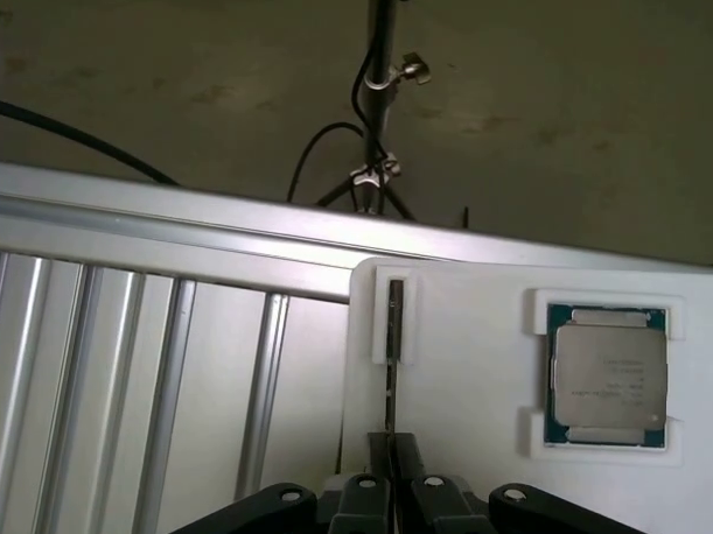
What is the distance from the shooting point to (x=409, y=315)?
18.4cm

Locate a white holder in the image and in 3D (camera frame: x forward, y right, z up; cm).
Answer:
(469, 341), at (18.5, 4.6, -3.0)

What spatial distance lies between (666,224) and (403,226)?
3.710ft

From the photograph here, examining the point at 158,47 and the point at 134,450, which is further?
the point at 158,47

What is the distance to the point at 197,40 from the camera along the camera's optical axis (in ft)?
3.662

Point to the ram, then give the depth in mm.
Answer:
(395, 341), 182 mm

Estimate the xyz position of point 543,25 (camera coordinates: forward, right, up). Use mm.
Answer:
(1131, 460, 596)

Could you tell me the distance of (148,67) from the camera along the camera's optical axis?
1.105 metres

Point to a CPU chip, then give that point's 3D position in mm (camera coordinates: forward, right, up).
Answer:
(607, 374), at (172, 95, -41)

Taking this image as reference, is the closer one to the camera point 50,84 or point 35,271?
point 35,271

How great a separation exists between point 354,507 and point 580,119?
1.213m

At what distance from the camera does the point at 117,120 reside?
1.086 m

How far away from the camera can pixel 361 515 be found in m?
0.090

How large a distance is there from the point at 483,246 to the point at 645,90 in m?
1.206

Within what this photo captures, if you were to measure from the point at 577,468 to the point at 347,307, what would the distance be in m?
0.111

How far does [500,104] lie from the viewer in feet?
3.624

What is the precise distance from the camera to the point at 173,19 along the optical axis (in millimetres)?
1120

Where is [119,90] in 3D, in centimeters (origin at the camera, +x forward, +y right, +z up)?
(109.5, -56.5, 42.2)

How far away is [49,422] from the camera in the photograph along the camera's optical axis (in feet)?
0.620
